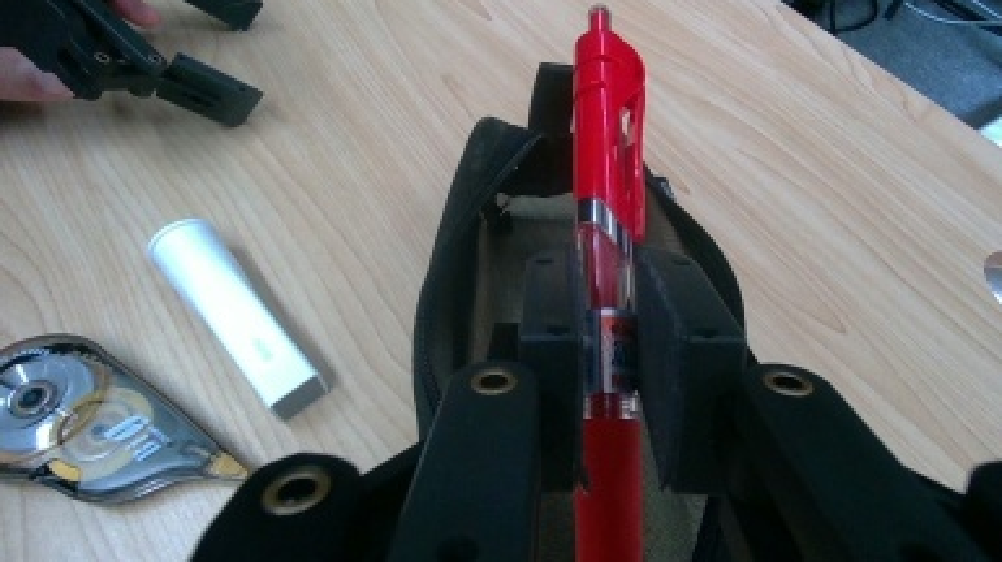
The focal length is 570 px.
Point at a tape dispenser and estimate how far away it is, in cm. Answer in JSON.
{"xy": [89, 420], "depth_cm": 18.6}
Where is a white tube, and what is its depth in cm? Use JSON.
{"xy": [235, 313], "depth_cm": 20.5}
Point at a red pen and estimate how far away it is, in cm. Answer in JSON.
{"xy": [607, 193], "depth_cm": 13.4}
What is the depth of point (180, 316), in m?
0.226
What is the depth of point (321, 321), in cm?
23.0
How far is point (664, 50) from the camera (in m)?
0.357
